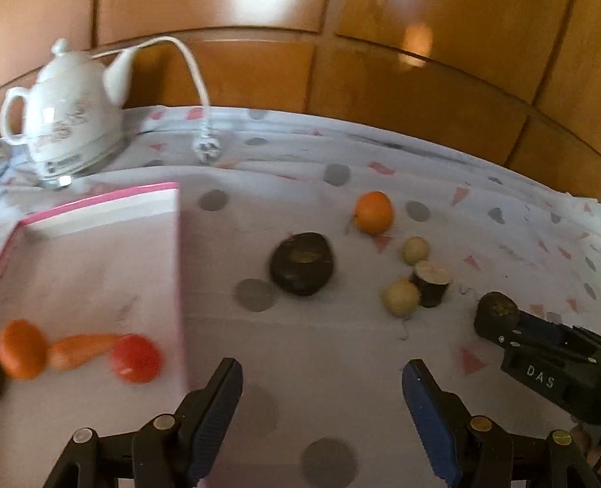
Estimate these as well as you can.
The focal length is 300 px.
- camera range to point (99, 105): 11 in.
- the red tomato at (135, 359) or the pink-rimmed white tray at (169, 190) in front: The red tomato.
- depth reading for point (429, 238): 11 in.
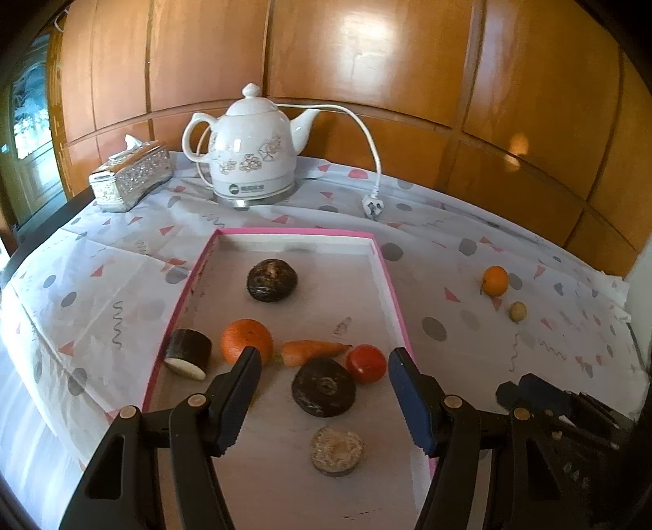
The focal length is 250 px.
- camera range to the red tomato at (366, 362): 7 in.
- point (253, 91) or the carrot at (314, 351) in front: The carrot at (314, 351).
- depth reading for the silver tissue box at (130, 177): 14 in.
